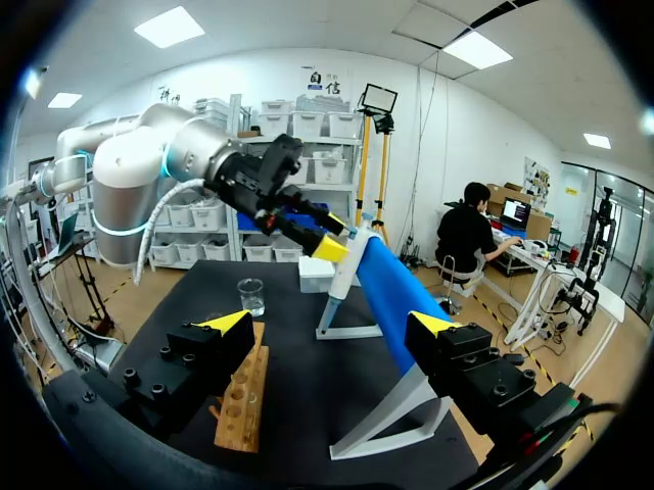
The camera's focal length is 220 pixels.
Find the distance between the pipette at x=341, y=273 and the camera. (in meters) A rough figure will do.
Answer:
0.3 metres.
From the camera's point of view, is the rack at x=242, y=404 more than 0.11 metres away? True or false?
Answer:
True.
Is the surface at x=509, y=219 nearer to the camera than the surface at x=269, y=368, or the other way round?
Answer:
The surface at x=269, y=368.
How far away from the viewer does the surface at x=416, y=160 sit in meters? A rough figure will do.
Answer:
2.4 metres.
Please give distance of the rack at x=242, y=404 from the surface at x=416, y=160. (in meters) A rough figure will do.
Answer:
2.7 metres.
I wonder if the surface at x=367, y=231 is further away from the camera than the surface at x=469, y=289. True or false?
Answer:
False.
What's the depth of the surface at x=325, y=102 in this frame in meters? A rough figure will do.
Answer:
2.0 metres.
